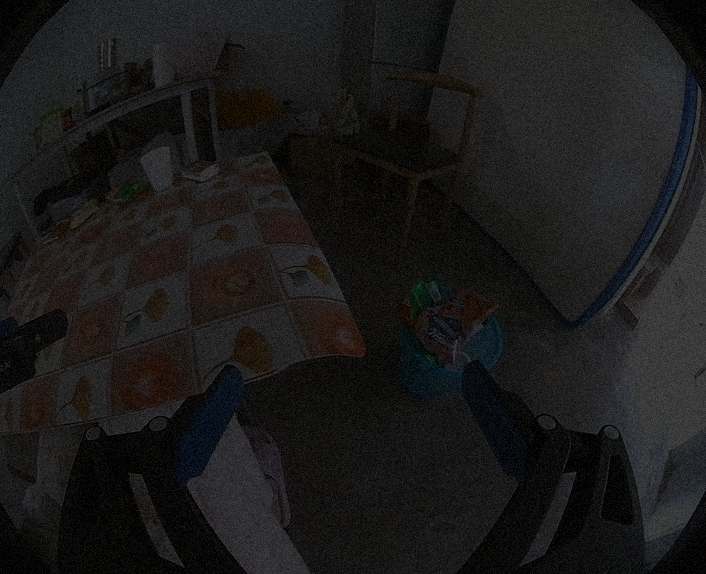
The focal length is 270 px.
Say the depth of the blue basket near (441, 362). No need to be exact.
about 556 mm
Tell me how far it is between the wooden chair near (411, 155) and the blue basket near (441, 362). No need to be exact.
about 672 mm
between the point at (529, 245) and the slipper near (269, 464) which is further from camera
the point at (529, 245)
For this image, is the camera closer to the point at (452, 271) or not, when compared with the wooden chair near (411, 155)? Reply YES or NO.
NO
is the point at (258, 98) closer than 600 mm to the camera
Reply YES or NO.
NO
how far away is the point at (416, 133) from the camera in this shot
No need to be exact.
about 1178 mm
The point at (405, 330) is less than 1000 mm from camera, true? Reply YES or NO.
YES
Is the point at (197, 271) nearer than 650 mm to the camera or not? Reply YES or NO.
YES
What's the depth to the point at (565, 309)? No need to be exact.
about 869 mm
